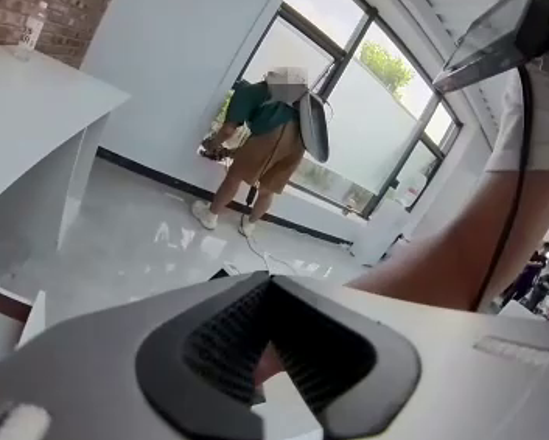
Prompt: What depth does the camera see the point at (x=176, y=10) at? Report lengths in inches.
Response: 46.8 inches

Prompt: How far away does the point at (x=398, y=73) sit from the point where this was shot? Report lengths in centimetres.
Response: 241.5 centimetres

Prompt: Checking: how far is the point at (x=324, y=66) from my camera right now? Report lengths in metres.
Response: 2.103 metres

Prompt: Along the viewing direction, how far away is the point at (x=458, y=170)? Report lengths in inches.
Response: 133.0 inches

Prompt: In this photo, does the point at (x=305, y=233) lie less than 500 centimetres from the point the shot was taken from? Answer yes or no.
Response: yes

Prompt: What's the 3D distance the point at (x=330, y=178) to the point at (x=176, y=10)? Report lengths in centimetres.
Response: 248.2 centimetres

